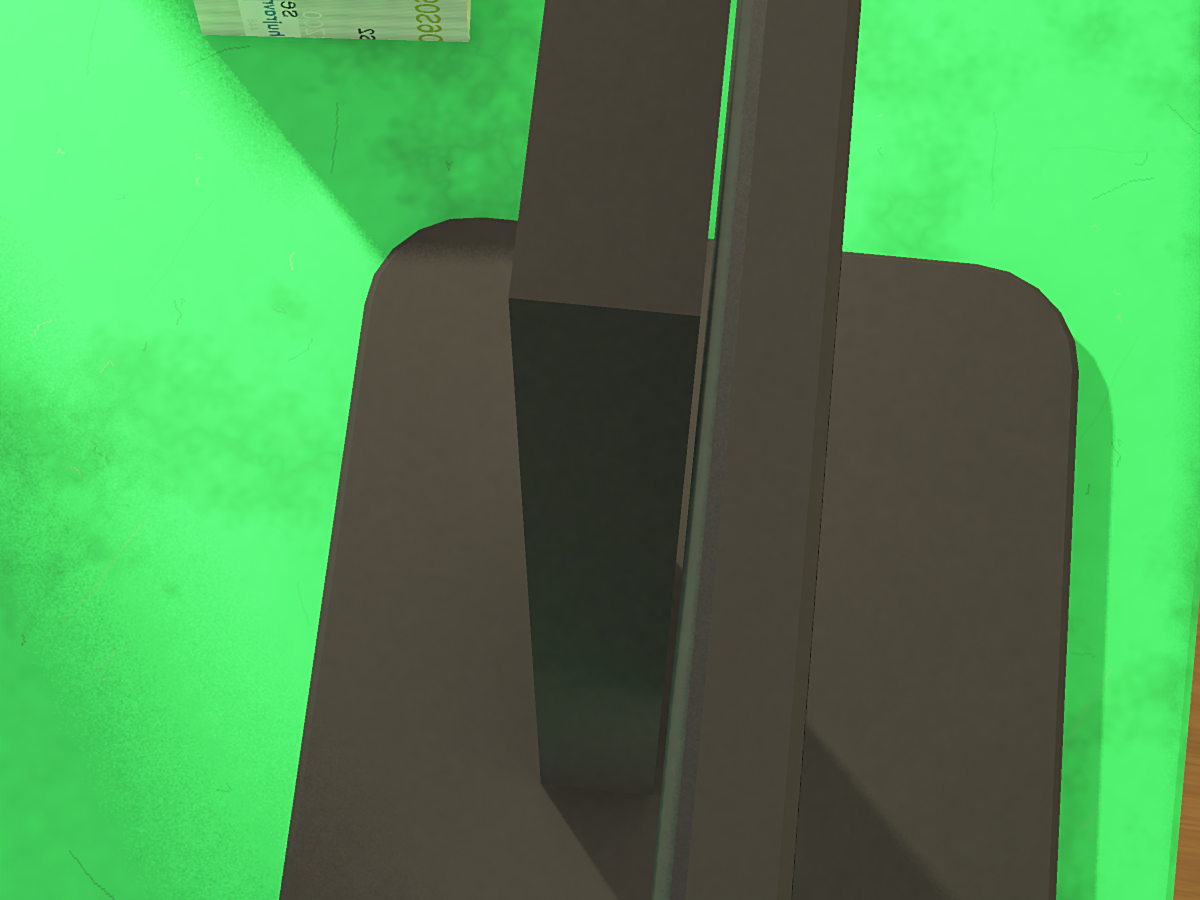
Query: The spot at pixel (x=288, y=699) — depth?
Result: Around 0.623 meters.
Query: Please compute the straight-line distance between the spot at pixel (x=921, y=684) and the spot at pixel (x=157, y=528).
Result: Close to 0.181 meters.
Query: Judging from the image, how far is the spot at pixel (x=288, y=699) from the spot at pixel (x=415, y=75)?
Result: Around 0.162 meters.
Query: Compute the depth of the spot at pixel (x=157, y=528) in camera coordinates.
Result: Its depth is about 0.638 meters.
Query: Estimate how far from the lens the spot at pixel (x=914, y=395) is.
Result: The spot at pixel (x=914, y=395) sits about 0.639 meters away.
